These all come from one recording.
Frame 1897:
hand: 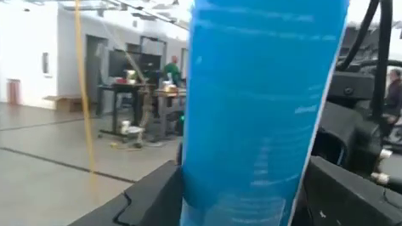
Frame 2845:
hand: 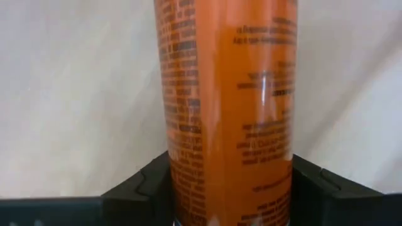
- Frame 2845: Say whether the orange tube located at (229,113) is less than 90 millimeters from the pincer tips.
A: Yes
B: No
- A: Yes
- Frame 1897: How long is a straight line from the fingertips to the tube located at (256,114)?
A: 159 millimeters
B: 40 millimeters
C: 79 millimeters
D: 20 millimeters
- B: 40 millimeters
